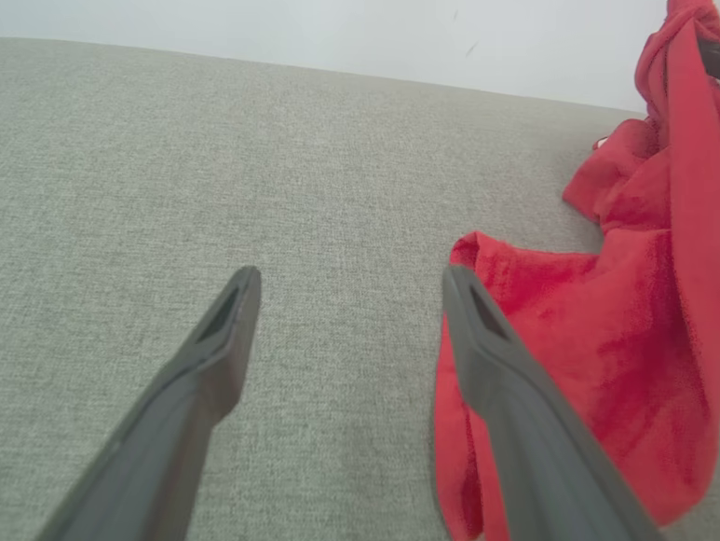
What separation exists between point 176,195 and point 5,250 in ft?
0.26

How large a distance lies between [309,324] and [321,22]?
1.712ft

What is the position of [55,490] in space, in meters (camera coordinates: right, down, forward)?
(-0.096, 0.070, 0.137)

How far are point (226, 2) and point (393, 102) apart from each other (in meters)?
0.33

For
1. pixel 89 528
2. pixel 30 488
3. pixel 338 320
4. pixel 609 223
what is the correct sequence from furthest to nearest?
pixel 609 223 → pixel 338 320 → pixel 30 488 → pixel 89 528

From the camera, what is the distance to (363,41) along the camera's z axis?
1.970 ft

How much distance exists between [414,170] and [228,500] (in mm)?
211

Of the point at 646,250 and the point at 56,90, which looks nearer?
the point at 646,250

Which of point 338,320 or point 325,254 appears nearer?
point 338,320

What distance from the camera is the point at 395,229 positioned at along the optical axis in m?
0.24

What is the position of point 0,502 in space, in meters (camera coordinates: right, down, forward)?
(-0.111, 0.072, 0.133)

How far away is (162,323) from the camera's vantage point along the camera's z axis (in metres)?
0.18

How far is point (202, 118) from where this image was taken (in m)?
0.29

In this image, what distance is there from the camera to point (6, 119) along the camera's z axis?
0.27m

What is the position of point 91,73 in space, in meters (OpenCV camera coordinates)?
(-0.207, -0.153, 0.336)

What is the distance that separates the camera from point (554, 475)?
0.211 ft

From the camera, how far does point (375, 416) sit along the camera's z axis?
6.67 inches

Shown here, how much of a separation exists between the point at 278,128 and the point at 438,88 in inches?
8.21

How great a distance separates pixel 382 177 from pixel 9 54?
338 millimetres

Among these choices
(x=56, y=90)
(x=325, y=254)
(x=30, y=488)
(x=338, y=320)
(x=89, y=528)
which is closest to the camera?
(x=89, y=528)

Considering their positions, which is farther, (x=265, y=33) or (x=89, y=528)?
(x=265, y=33)

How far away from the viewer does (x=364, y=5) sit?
1.882ft

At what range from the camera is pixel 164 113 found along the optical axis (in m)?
0.30
